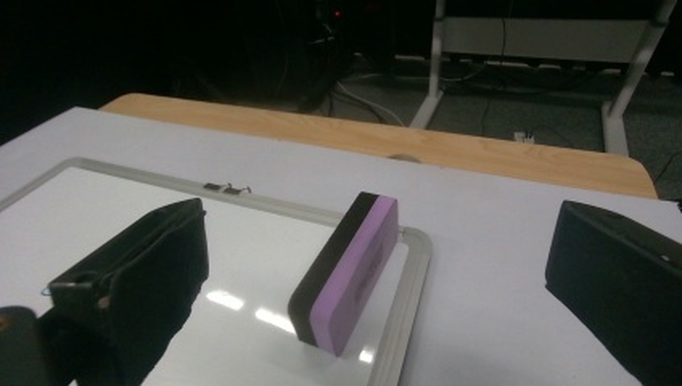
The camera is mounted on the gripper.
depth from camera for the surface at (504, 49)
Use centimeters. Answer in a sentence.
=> The z-distance from the camera to the surface at (504, 49) is 148 centimeters.
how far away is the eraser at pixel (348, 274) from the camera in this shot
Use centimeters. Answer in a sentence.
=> The range from the camera to the eraser at pixel (348, 274) is 21 centimeters.
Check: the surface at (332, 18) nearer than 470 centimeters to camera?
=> Yep
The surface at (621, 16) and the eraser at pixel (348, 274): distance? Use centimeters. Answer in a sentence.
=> A string stretched from the surface at (621, 16) to the eraser at pixel (348, 274) would measure 162 centimeters.
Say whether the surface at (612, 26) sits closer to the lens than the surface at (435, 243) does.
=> Nope
